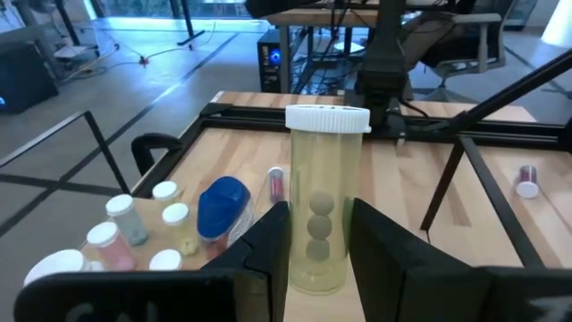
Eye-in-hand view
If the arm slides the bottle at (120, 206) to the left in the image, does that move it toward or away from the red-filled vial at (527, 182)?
away from
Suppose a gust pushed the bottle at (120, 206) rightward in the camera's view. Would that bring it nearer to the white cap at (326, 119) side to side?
yes
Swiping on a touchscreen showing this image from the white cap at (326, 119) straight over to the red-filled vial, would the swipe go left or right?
right
